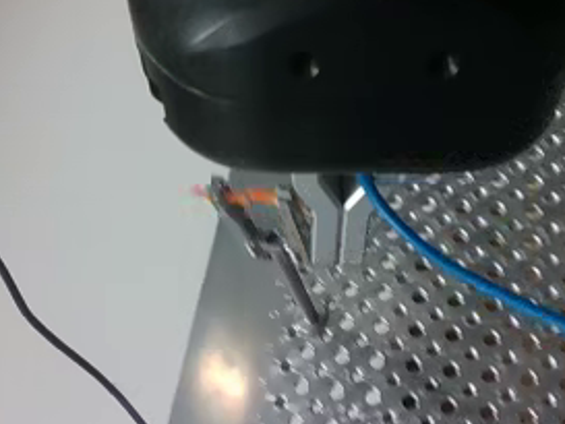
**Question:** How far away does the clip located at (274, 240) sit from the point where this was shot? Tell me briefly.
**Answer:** Depth: 262 millimetres.

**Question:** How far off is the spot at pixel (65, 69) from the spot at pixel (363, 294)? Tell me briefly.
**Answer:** About 306 millimetres, straight-line.

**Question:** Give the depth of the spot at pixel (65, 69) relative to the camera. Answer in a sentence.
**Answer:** I'd estimate 506 millimetres.

